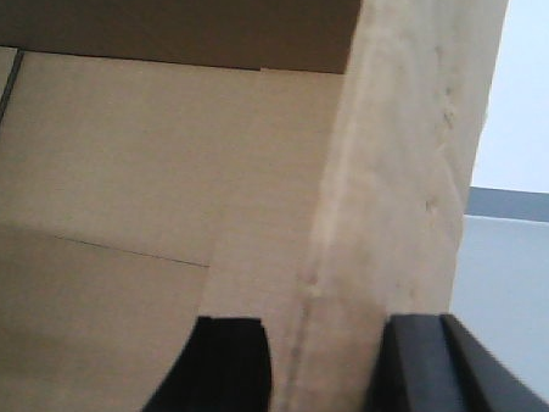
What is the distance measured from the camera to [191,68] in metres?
0.402

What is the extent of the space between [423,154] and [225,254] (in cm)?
23.8

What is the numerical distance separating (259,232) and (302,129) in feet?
0.218

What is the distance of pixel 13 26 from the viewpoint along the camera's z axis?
0.408m

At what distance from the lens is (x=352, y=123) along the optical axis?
0.333 ft

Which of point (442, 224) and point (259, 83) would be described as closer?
point (442, 224)

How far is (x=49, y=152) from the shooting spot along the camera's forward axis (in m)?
0.428

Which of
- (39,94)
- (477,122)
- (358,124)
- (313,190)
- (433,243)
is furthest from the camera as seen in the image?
(39,94)

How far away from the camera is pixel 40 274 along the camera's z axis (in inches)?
15.87

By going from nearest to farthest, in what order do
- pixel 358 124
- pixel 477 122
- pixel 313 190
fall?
pixel 358 124 → pixel 477 122 → pixel 313 190

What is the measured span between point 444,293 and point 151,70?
0.900 ft

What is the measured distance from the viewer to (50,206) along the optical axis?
0.418 m

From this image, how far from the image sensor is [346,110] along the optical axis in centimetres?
10.2

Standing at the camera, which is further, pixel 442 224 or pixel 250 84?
pixel 250 84

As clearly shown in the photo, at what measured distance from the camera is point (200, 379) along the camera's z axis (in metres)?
0.091

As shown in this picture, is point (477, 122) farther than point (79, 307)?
No

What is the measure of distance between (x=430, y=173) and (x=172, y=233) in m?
0.253

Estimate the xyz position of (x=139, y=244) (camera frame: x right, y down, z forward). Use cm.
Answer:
(-8.5, 2.4, 38.6)

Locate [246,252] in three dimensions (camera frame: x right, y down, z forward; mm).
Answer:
(-16, 28, 355)

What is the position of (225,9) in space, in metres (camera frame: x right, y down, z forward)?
(-0.025, -0.103, 0.314)

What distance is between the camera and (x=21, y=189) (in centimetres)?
42.9
